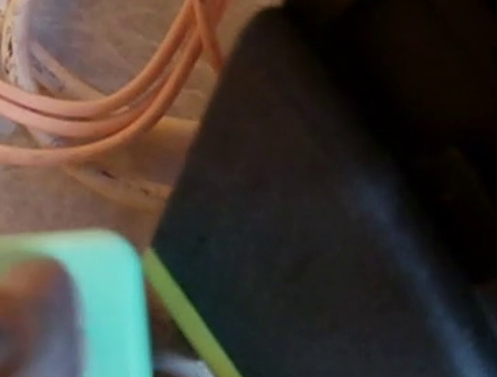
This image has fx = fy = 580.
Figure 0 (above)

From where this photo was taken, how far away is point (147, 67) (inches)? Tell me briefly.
I'd estimate 6 inches.
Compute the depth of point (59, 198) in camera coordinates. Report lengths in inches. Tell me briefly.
Looks like 6 inches.
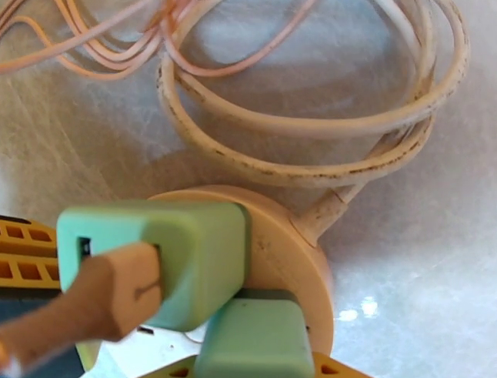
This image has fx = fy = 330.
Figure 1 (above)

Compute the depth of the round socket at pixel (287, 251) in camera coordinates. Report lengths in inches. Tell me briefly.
4 inches from the camera.
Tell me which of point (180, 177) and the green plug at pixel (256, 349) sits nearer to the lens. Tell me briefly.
The green plug at pixel (256, 349).
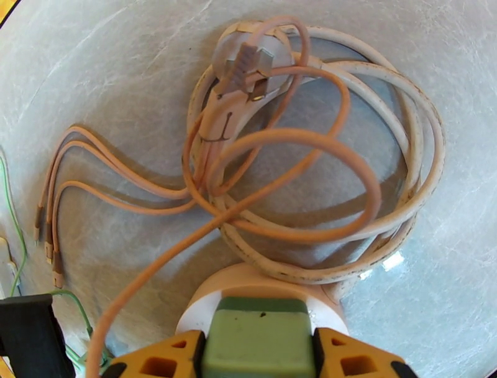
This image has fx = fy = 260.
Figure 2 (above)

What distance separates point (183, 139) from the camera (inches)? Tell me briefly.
Looks like 5 inches.
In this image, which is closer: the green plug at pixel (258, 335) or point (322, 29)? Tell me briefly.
The green plug at pixel (258, 335) is closer to the camera.
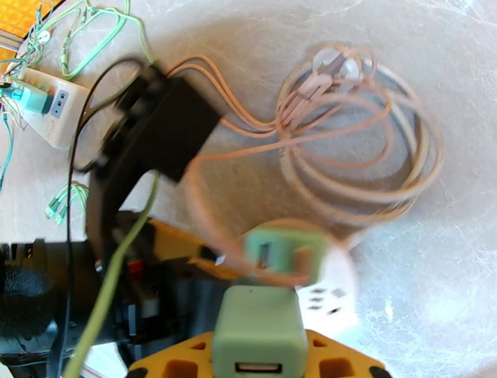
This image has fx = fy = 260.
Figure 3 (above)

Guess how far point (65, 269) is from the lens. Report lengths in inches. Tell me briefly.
4 inches or so.
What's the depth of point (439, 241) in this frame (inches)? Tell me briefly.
The camera is 7 inches from point (439, 241).
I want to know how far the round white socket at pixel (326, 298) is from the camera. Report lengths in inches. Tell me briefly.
Roughly 7 inches from the viewpoint.
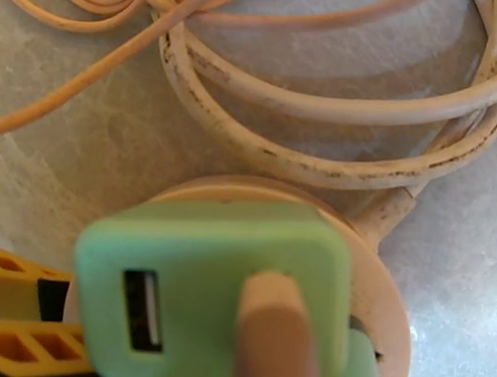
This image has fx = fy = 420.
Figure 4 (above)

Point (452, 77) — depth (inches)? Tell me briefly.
About 5 inches from the camera.
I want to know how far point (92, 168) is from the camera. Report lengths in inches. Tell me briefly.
About 5 inches from the camera.
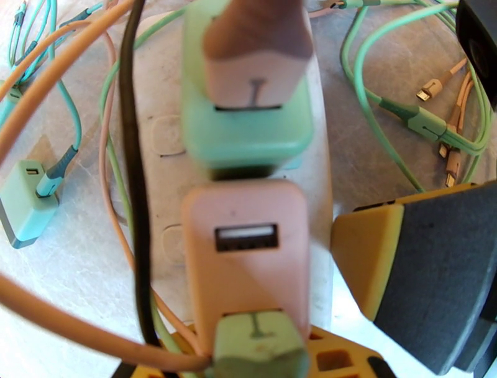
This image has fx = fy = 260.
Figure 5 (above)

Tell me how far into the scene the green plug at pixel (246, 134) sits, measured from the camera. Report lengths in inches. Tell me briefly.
Around 2 inches.
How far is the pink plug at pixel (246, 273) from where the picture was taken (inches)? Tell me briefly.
2 inches, roughly.
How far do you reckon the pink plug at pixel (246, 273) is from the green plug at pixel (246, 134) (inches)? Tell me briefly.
1 inch
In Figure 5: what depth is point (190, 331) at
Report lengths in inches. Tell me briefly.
Estimated at 3 inches.
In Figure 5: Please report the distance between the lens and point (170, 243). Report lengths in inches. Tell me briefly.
It's roughly 4 inches from the lens.
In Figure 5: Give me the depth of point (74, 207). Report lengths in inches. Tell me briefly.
It's about 5 inches away.
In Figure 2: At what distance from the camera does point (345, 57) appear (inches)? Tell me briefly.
Looks like 5 inches.
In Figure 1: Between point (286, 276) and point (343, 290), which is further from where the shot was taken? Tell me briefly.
Point (343, 290), it's more distant.
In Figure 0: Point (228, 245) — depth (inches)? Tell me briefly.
Close to 3 inches.
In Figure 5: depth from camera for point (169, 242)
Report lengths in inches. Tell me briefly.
Roughly 4 inches.
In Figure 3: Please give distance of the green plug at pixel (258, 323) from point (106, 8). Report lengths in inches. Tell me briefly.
About 17 inches.
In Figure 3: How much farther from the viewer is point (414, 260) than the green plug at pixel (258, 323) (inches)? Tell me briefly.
Roughly 4 inches.
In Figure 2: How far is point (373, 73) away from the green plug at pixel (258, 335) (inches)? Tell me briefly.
Roughly 5 inches in a straight line.
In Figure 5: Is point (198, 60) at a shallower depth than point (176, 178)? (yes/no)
yes
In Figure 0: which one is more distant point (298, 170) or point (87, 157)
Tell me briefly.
It would be point (87, 157).
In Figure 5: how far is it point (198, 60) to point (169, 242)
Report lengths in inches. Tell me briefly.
Estimated: 3 inches.
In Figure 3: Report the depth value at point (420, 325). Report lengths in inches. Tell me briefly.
Roughly 7 inches from the viewpoint.
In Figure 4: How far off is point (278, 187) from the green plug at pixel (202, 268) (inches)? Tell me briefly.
2 inches or so.
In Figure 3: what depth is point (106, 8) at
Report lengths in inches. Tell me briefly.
Roughly 10 inches from the viewpoint.
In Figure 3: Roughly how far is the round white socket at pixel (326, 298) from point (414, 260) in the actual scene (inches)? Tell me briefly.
My estimate is 3 inches.
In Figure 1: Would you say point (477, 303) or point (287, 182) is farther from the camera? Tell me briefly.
I'd go with point (477, 303).
